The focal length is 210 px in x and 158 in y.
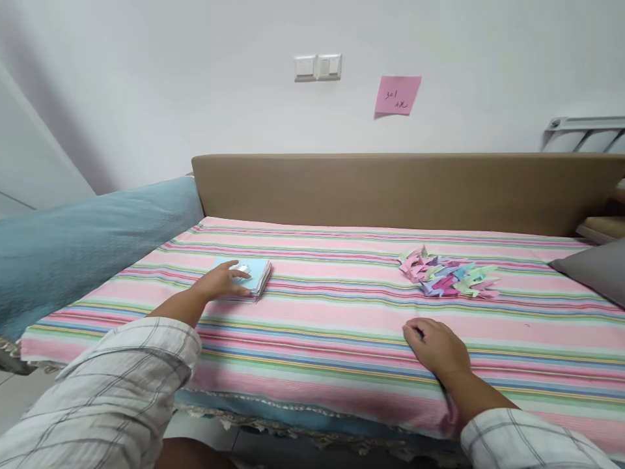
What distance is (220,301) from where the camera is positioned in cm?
47.4

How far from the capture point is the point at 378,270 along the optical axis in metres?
0.603

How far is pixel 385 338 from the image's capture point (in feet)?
1.284

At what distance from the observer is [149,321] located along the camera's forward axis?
0.837 ft

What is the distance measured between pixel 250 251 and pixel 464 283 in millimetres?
607

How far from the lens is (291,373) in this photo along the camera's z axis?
339mm

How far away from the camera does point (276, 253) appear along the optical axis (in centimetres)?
69.1

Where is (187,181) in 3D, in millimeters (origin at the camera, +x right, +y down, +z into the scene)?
(-571, -318, 936)

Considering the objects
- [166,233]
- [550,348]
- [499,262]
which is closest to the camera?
[550,348]

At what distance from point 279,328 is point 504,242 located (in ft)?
2.731

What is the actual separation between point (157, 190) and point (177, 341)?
2.723ft

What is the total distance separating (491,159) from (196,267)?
1.141 meters

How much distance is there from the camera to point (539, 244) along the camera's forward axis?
2.451ft

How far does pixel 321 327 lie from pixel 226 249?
0.466 m

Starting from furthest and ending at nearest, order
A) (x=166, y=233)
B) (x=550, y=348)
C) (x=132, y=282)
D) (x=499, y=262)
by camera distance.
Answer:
(x=166, y=233)
(x=499, y=262)
(x=132, y=282)
(x=550, y=348)

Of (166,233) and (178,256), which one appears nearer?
(178,256)

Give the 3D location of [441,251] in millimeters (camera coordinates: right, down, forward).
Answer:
(401, 73, 663)

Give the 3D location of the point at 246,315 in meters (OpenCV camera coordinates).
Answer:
(-0.141, 0.227, 0.432)

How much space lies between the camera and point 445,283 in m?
0.489

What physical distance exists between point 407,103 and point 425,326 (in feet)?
3.174

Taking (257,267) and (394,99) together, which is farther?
(394,99)

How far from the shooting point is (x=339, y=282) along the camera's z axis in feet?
1.800
